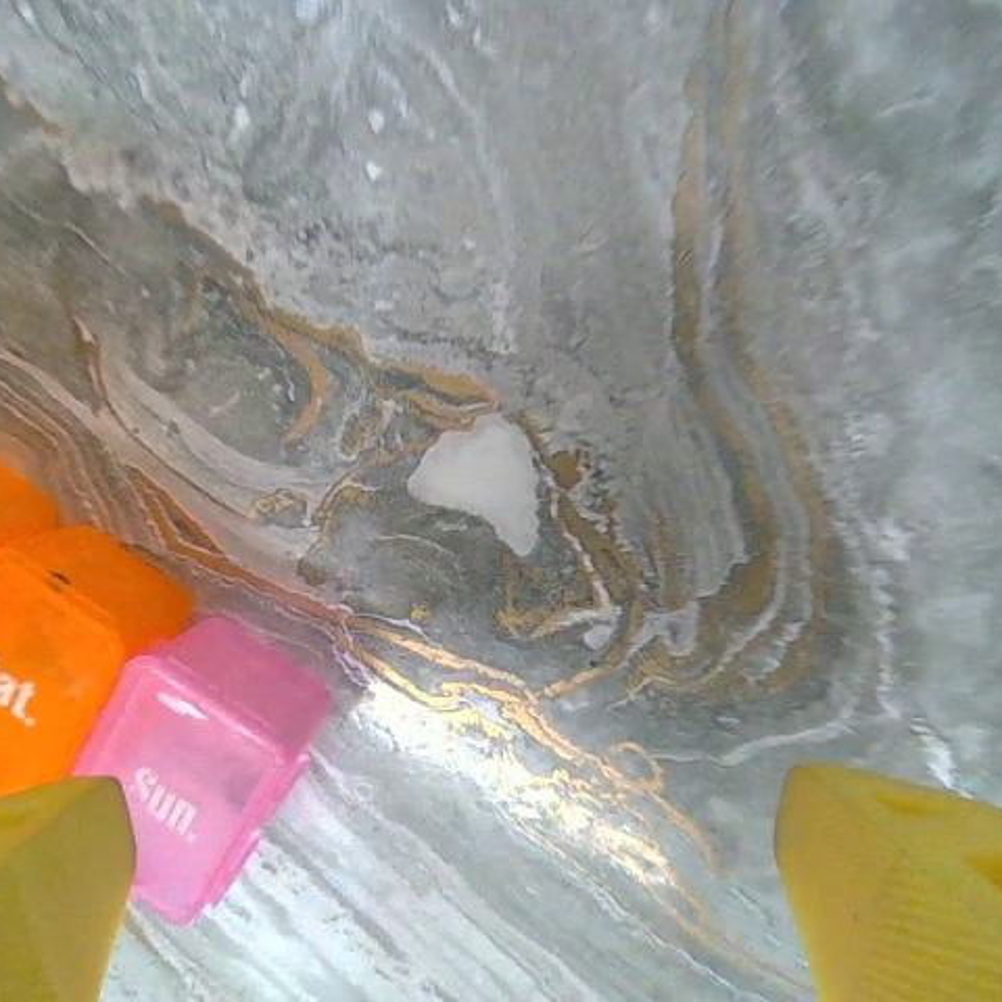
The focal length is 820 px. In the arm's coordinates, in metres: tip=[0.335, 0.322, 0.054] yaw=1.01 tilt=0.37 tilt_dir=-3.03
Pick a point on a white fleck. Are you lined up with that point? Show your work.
White fleck: at (476, 470)
Where the gripper would land: (508, 688)
Error right in the picture ≈ -0.004 m
Error up in the picture ≈ 0.034 m
Picture right, in the arm's axes = (cos(yaw), sin(yaw)) = (cos(1.01), sin(1.01)) = (0.532, 0.847)
Picture up, in the arm's axes = (-sin(yaw), cos(yaw)) = (-0.847, 0.532)
Move = error right × picture right + error up × picture up = -0.004 × (0.532, 0.847) + 0.034 × (-0.847, 0.532) = (-0.031, 0.015) m
Target = tip + move = (0.335, 0.322) + (-0.031, 0.015) = (0.304, 0.337) m
Distance to move = √((-0.031)² + 0.015²) = 0.034 m
Lined up (within 0.02 m)? 0.034 ≥ 0.02, so no
